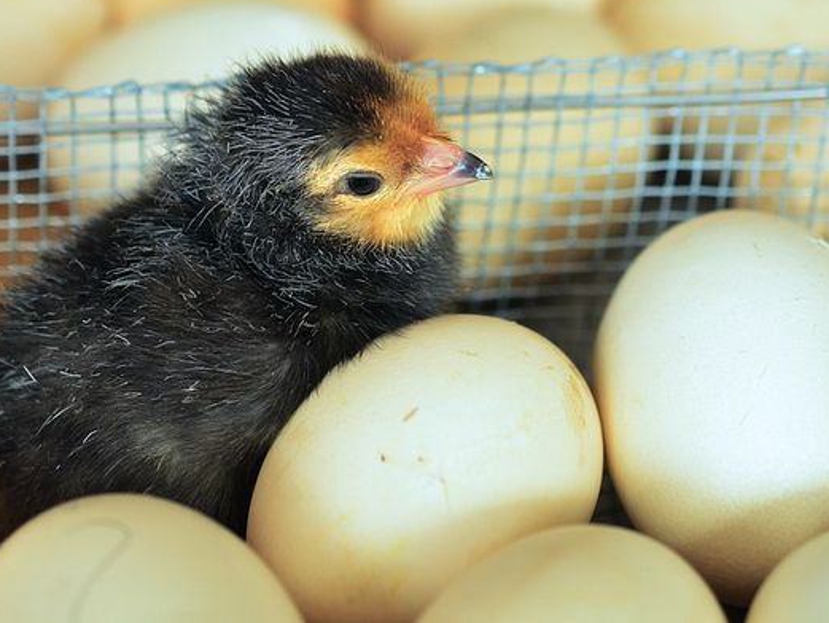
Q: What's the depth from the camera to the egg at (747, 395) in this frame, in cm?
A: 29.9
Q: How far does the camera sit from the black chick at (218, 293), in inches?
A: 12.5
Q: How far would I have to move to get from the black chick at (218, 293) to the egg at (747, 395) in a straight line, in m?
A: 0.080
